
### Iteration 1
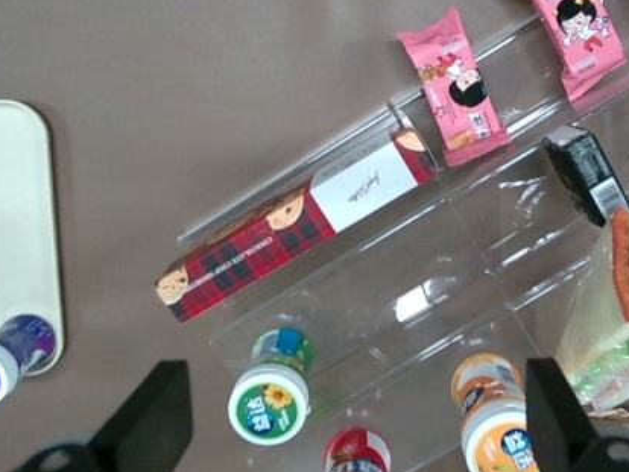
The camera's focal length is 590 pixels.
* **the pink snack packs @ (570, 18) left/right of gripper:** right

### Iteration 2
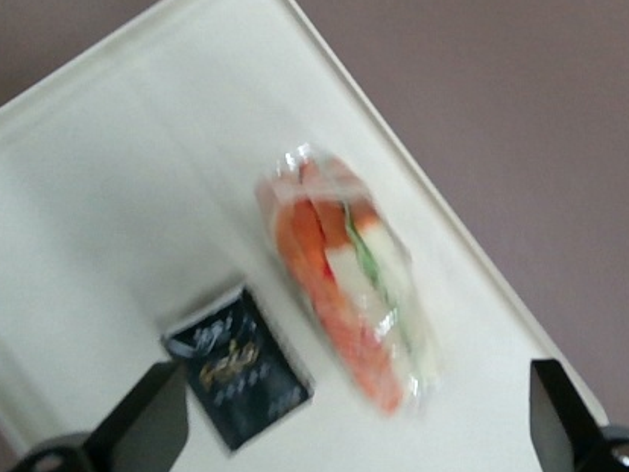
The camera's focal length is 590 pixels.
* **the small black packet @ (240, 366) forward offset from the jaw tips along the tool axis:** 14.7 cm
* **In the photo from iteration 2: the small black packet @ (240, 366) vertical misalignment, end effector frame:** 7.4 cm down
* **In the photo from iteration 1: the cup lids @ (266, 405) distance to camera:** 40.8 cm
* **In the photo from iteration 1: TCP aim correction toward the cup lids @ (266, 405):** 8.5 cm left and 14.7 cm down
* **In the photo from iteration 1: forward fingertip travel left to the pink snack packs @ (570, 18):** 34.4 cm
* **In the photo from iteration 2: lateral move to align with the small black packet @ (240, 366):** 7.6 cm left
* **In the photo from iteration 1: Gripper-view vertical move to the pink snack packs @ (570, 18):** up
